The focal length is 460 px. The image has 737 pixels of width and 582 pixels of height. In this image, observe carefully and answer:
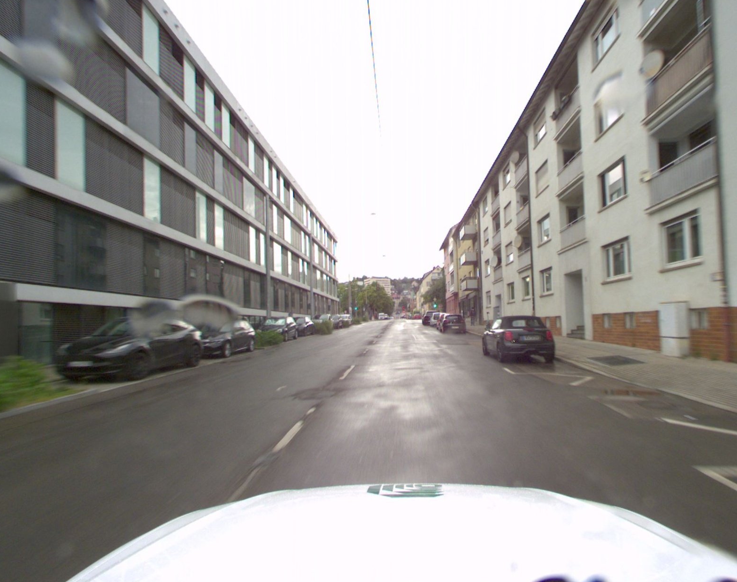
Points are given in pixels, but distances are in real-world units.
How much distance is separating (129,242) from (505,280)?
23916mm

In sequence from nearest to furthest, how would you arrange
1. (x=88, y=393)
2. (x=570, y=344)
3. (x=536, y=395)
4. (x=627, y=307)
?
(x=536, y=395), (x=88, y=393), (x=627, y=307), (x=570, y=344)

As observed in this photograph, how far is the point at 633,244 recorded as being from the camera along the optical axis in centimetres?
1463

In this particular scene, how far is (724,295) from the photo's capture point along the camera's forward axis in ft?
33.7

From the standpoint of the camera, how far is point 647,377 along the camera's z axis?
925 cm

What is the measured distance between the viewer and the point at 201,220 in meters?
28.5

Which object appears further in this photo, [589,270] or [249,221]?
[249,221]

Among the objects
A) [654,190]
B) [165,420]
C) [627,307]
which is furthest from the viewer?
[627,307]

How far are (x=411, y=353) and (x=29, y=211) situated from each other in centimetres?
1338

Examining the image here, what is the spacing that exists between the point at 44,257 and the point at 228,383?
985 cm

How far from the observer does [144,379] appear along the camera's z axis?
11889 mm

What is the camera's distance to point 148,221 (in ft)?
72.4

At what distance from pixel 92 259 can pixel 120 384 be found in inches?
381

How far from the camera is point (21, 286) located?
48.3ft

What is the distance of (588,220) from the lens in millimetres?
18246

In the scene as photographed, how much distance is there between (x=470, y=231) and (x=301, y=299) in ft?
70.1

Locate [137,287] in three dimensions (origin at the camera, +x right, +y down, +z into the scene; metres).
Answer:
(-10.31, -0.10, 21.39)

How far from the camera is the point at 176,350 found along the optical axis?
13661 millimetres

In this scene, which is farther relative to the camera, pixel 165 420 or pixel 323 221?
pixel 323 221

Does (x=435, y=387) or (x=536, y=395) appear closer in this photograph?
(x=536, y=395)

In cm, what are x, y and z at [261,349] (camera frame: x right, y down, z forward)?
(-484, 270, 2143)

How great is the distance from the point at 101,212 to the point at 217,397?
13.2 metres

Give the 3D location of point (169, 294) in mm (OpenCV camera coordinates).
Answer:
(-10091, 217, 24293)
